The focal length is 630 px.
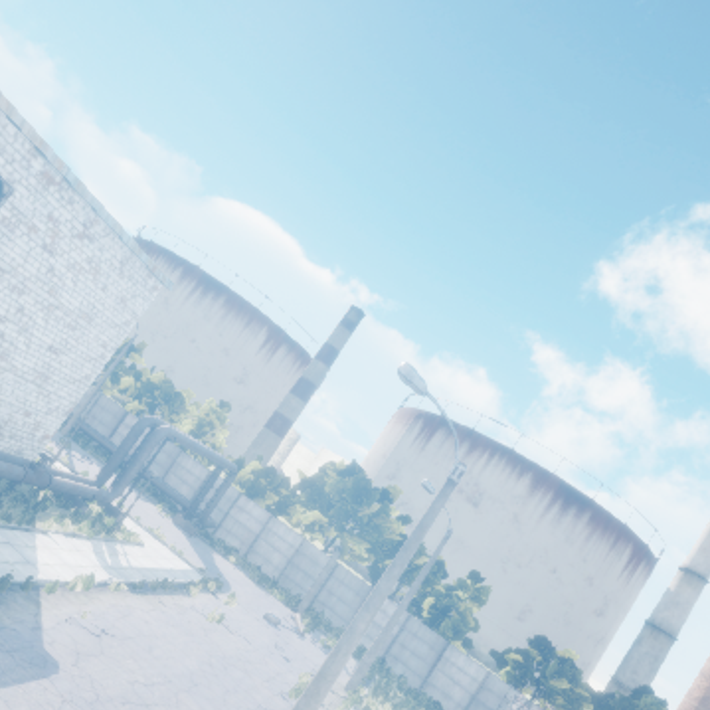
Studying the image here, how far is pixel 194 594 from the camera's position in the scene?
86.4 ft

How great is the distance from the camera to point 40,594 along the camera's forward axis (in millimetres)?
16527

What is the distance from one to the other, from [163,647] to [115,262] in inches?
661

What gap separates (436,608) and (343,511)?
377 inches

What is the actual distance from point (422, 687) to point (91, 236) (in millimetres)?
33126

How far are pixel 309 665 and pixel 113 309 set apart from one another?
19.0m

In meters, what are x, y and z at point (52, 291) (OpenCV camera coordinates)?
(-12.58, -2.54, 25.36)

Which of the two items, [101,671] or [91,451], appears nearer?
[101,671]

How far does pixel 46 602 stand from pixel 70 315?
1415 cm

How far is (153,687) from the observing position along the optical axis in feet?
51.7

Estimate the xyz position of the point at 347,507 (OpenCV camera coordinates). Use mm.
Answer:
(-763, 10930, 44160)

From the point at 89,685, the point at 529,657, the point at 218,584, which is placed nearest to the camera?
the point at 89,685

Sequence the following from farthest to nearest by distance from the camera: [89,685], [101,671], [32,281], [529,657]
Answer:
[529,657], [32,281], [101,671], [89,685]

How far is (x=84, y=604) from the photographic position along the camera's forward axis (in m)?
17.9

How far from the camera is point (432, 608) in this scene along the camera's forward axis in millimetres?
44534

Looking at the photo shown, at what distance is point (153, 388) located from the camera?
170ft

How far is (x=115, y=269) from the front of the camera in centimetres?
2808

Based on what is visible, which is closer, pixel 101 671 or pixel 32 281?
pixel 101 671

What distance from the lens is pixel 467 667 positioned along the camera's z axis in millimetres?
39478

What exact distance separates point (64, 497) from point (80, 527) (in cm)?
351

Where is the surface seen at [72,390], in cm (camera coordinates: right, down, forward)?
(-1373, 179, 2931)

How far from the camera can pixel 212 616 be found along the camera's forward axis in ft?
80.4

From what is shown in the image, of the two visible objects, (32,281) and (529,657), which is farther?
(529,657)
